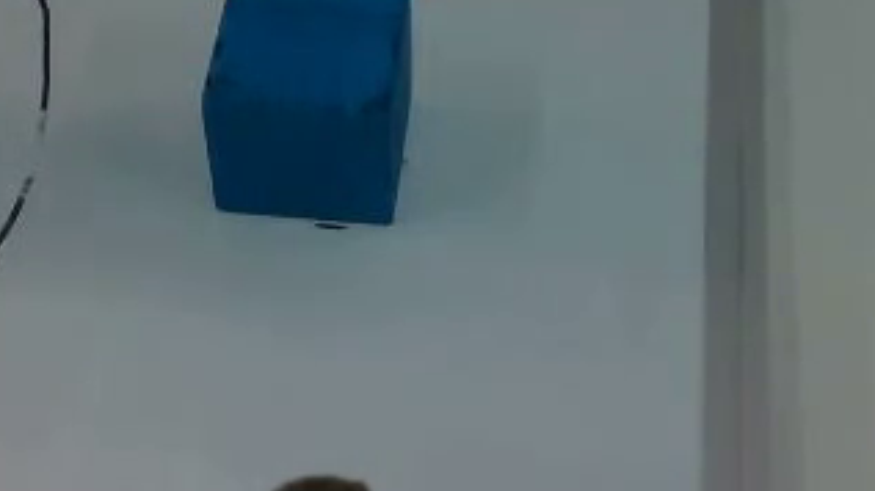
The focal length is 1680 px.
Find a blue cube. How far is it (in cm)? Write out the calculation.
Location: (310, 75)
Endpoints: (206, 90), (407, 104)
Apparent size = √((407 − 206)² + (104 − 90)²) = 201 px
True size ≈ 5.2 cm
Depth = focal length × true size ÷ apparent size = 1680 × 5.2 ÷ 201 = 43.5 cm
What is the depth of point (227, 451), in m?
0.421
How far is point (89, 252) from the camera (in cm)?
46.1
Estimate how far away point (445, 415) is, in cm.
42.7
